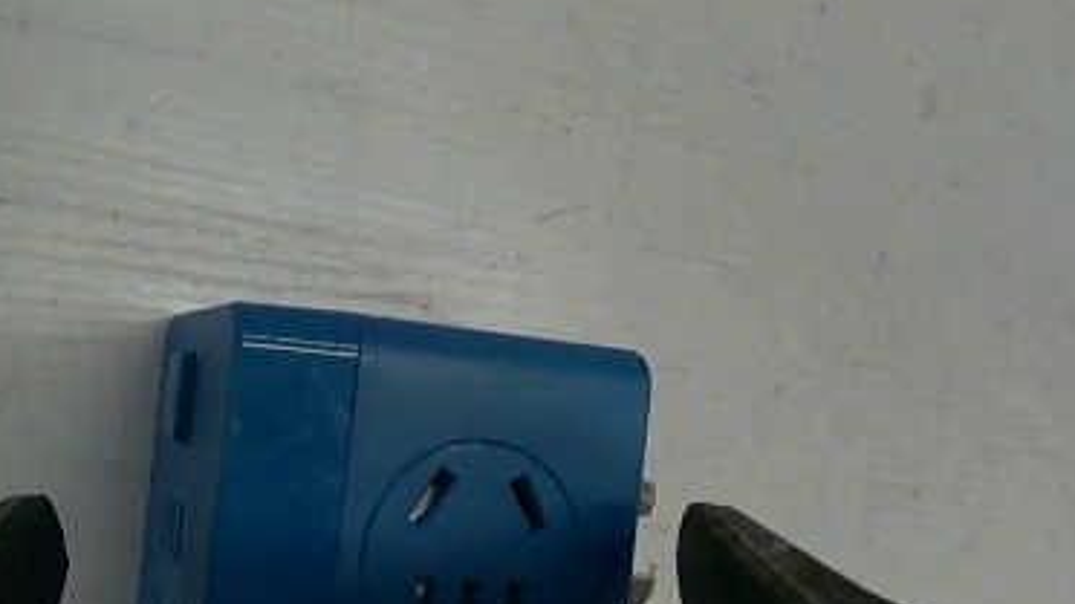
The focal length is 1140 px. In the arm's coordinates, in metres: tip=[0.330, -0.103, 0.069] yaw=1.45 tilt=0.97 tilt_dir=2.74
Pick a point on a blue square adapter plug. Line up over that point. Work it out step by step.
Blue square adapter plug: at (391, 521)
Going straight down, the gripper lands at: (365, 528)
Gap right in the image ≈ 0.002 m
Gap up in the image ≈ 0.001 m
Image right, in the arm's axes = (cos(yaw), sin(yaw)) = (cos(1.45), sin(1.45)) = (0.121, 0.993)
Image up, in the arm's axes = (-sin(yaw), cos(yaw)) = (-0.993, 0.121)
Move = gap right · image right + gap up · image up = 0.002 · (0.121, 0.993) + 0.001 · (-0.993, 0.121) = (-0.001, 0.002) m
Goal = tip + move = (0.330, -0.103) + (-0.001, 0.002) = (0.329, -0.101) m
Length of the move = √((-0.001)² + 0.002²) = 0.002 m
Lined up before the move (within 0.02 m)? 0.002 < 0.02, so yes
